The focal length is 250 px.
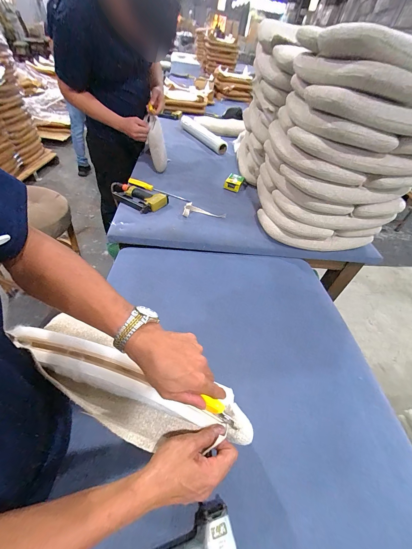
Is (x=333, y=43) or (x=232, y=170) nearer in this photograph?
(x=333, y=43)

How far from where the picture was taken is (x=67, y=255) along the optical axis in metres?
0.342

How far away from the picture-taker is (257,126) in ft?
3.961

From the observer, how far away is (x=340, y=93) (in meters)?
0.582

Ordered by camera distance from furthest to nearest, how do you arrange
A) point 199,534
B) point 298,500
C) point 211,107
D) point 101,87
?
point 211,107 → point 101,87 → point 298,500 → point 199,534

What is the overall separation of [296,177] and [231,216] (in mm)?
323

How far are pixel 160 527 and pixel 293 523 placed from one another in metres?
0.234

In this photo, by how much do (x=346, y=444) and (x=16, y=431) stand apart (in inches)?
24.62

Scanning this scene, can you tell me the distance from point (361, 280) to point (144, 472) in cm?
225.0

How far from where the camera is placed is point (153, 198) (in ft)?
3.274

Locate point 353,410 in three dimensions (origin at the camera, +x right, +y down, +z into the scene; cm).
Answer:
(35.3, 32.7, 59.0)

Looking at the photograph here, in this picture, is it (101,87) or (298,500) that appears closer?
(298,500)

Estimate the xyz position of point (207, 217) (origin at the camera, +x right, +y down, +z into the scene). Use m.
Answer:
(0.004, -0.236, 1.015)

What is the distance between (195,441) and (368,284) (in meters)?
2.206

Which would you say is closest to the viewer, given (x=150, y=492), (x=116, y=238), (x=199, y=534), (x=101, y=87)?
(x=150, y=492)

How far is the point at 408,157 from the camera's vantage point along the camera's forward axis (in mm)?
678

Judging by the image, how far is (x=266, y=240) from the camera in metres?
0.962

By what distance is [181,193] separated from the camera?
1.141 metres

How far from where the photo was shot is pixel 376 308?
6.110 ft

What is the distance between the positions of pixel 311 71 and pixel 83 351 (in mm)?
921

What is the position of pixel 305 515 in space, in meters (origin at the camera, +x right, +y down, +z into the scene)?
(0.182, 0.442, 0.452)

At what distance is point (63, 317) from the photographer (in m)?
0.470
